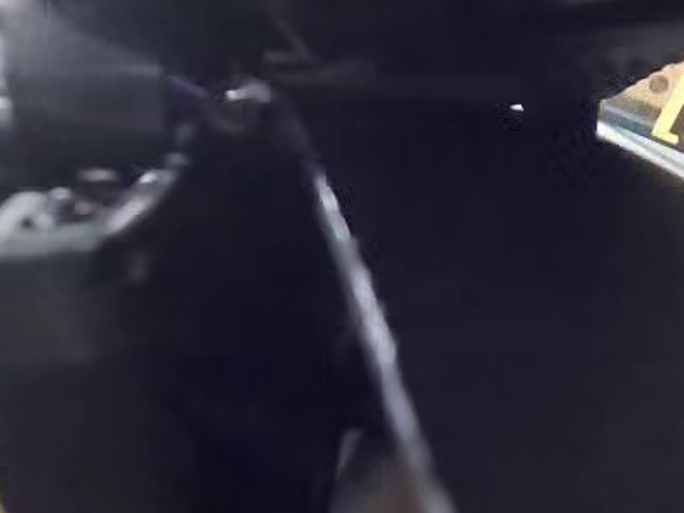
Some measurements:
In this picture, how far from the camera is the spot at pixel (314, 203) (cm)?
About 6.9 cm.

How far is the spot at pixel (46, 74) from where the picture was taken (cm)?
About 6.3 cm.

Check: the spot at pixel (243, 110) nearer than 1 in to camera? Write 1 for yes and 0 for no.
0

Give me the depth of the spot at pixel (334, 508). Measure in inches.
About 2.9 in.

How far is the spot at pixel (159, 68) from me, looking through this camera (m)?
About 0.061 m.

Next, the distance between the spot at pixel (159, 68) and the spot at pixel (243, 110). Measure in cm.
About 1.0 cm.

